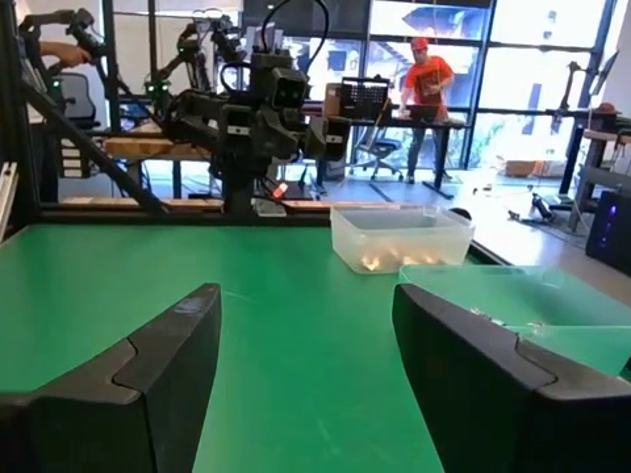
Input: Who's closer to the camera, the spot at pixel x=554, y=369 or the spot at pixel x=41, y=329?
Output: The spot at pixel x=554, y=369.
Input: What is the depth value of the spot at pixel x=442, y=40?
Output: 4169mm.
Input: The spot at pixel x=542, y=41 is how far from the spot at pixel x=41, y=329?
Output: 4886mm.
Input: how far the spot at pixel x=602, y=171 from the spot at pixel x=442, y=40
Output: 1864mm.
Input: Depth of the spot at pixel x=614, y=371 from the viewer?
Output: 382mm.
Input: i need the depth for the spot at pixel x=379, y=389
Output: 369mm.
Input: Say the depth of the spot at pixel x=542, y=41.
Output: 4196mm.
